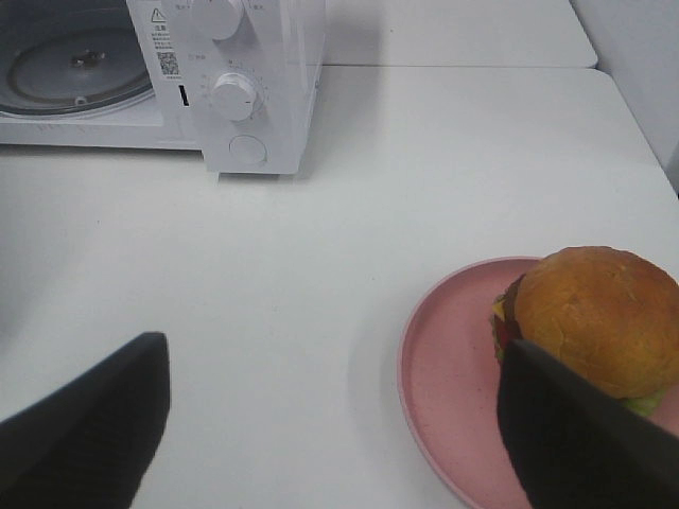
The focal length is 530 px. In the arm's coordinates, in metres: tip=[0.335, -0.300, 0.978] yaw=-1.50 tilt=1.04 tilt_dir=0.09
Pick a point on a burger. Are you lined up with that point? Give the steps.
Burger: pixel (594, 318)
Spot straight below the gripper: below the picture
Offset right in the picture: about 0.141 m
Offset up in the picture: about 0.097 m
Picture right, in the arm's axes = (cos(yaw), sin(yaw)) = (cos(-1.50), sin(-1.50)) = (0.071, -0.997)
Picture up, in the arm's axes = (-sin(yaw), cos(yaw)) = (0.997, 0.071)
Move = offset right * picture right + offset up * picture up = 0.141 * (0.071, -0.997) + 0.097 * (0.997, 0.071) = (0.107, -0.134) m
New position = tip + move = (0.335, -0.300) + (0.107, -0.134) = (0.442, -0.434) m
Distance to move = sqrt(0.107^2 + (-0.134)^2) = 0.171 m
Lined up (within 0.02 m)? 0.171 >= 0.02, so no
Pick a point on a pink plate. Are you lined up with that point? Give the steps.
Pink plate: pixel (451, 366)
Spot straight below the gripper: below the picture
Offset right in the picture: about 0.078 m
Offset up in the picture: about 0.110 m
Picture right, in the arm's axes = (cos(yaw), sin(yaw)) = (cos(-1.50), sin(-1.50)) = (0.071, -0.997)
Picture up, in the arm's axes = (-sin(yaw), cos(yaw)) = (0.997, 0.071)
Move = offset right * picture right + offset up * picture up = 0.078 * (0.071, -0.997) + 0.110 * (0.997, 0.071) = (0.115, -0.070) m
New position = tip + move = (0.335, -0.300) + (0.115, -0.070) = (0.450, -0.370) m
Distance to move = sqrt(0.115^2 + (-0.070)^2) = 0.135 m
Lined up (within 0.02 m)? 0.135 >= 0.02, so no
